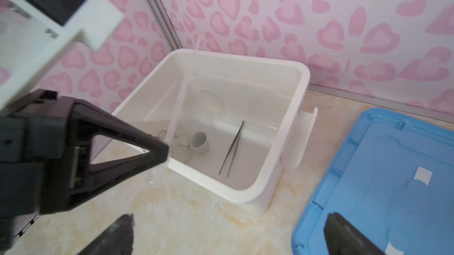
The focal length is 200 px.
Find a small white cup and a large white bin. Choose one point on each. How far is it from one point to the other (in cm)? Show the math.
Small white cup: at (199, 141), depth ≈ 48.1 cm
Large white bin: at (252, 90), depth ≈ 42.5 cm
Gap across the image ≈ 16.5 cm
Depth gap = 48.1 − 42.5 = 5.6 cm
Distance = √(gap across the image² + depth gap²) = √(16.5² + 5.6²) = 17.4 cm
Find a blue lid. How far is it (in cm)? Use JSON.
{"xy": [416, 183], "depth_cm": 32.7}
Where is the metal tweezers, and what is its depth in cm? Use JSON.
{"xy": [236, 139], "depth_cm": 47.9}
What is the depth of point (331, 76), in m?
0.50
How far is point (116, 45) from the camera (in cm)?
62.4
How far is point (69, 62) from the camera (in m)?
0.54
